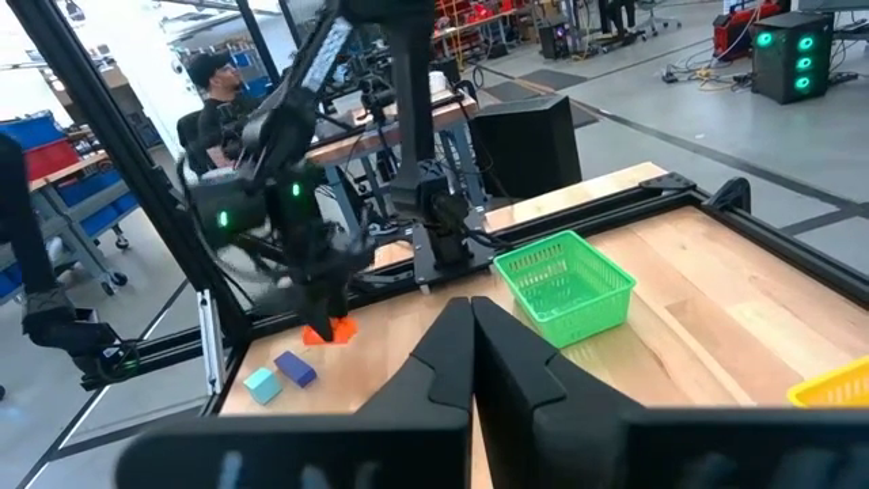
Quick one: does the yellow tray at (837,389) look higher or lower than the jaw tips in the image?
lower
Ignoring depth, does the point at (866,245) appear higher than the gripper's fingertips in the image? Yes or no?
yes
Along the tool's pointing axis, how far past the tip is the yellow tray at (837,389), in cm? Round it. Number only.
15
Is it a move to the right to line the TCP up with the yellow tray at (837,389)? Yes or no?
yes
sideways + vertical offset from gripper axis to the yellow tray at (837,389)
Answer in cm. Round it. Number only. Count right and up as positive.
27, -15
